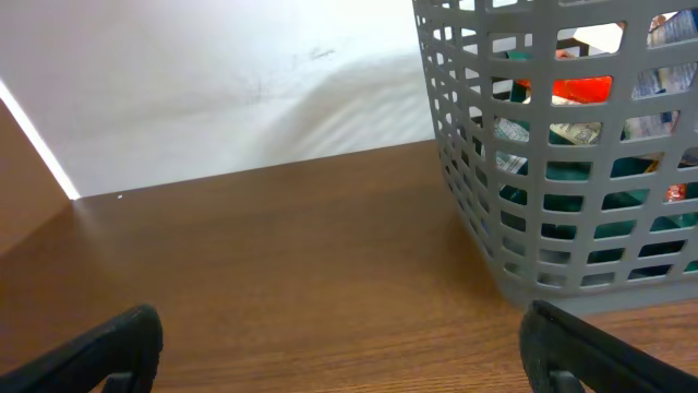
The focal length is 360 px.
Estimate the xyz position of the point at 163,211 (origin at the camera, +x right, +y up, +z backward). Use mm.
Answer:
(-299, -22, -562)

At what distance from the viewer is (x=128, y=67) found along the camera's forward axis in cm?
55.5

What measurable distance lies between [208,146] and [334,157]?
222 mm

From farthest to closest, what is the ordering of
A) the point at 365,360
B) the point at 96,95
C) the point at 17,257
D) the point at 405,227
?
the point at 96,95, the point at 17,257, the point at 405,227, the point at 365,360

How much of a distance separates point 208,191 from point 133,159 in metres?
0.171

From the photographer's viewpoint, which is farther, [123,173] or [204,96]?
[123,173]

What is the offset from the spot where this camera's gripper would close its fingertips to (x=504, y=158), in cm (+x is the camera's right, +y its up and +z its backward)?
(9.7, 5.8, -12.5)

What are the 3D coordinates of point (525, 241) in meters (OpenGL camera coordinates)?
(0.119, -0.030, -0.240)

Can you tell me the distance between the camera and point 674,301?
27.0 cm

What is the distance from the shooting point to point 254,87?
572 mm

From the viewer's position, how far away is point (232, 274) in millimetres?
392

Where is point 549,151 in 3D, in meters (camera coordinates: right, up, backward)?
(0.106, 0.025, -0.187)

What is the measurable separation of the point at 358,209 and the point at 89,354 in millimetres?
400

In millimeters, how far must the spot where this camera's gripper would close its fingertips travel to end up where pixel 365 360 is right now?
202

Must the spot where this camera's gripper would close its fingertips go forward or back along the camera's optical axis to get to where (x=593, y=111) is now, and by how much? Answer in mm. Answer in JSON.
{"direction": "forward", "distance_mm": 72}

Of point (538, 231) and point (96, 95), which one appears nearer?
point (538, 231)

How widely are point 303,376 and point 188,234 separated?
0.295 metres

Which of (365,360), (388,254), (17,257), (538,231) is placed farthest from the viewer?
(17,257)

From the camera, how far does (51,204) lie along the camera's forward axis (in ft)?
2.061

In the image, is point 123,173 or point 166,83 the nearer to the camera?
point 166,83

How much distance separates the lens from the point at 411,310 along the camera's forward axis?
1.009 feet

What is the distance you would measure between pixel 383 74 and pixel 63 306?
1.707ft

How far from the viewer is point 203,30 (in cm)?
52.9

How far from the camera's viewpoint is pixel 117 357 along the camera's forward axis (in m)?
0.075

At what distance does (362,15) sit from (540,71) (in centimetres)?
41.8

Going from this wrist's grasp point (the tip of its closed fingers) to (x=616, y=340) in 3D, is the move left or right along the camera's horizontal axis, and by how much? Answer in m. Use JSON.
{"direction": "right", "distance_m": 0.055}

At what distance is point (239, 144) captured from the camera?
24.48 inches
